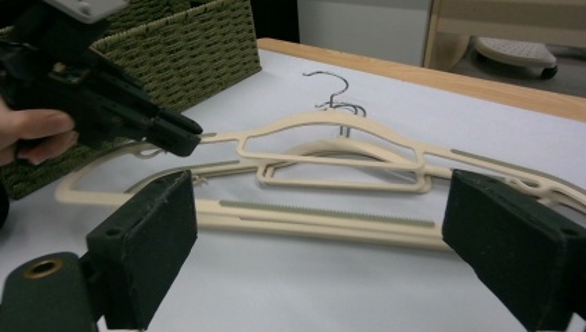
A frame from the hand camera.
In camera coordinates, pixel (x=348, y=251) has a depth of 8.9 inches.
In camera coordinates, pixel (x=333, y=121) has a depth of 11.9 inches.
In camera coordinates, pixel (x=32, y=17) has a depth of 7.1 inches.
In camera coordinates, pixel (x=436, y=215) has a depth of 9.4 inches.
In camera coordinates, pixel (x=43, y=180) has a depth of 13.1 inches.
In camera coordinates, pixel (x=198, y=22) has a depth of 15.6 inches.
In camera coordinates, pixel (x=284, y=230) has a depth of 9.5 inches.
